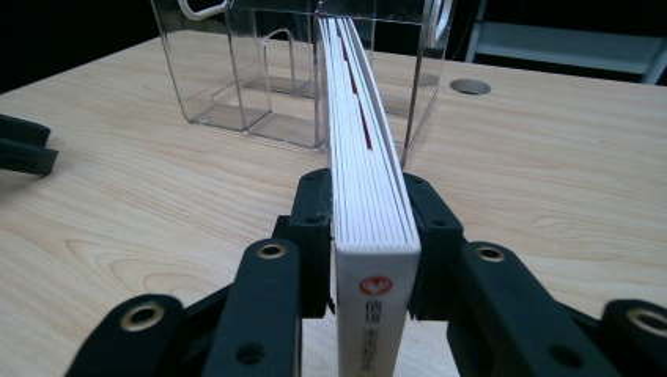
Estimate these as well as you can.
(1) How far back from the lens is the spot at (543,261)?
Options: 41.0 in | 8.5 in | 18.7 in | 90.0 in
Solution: 8.5 in
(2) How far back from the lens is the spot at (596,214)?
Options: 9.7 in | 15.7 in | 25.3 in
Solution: 9.7 in
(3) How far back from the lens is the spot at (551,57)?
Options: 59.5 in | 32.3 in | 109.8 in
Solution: 59.5 in
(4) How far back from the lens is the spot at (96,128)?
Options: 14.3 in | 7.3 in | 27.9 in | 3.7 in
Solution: 14.3 in
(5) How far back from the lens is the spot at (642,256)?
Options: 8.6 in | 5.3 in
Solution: 8.6 in
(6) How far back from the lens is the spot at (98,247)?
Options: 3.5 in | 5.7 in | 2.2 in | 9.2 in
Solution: 9.2 in
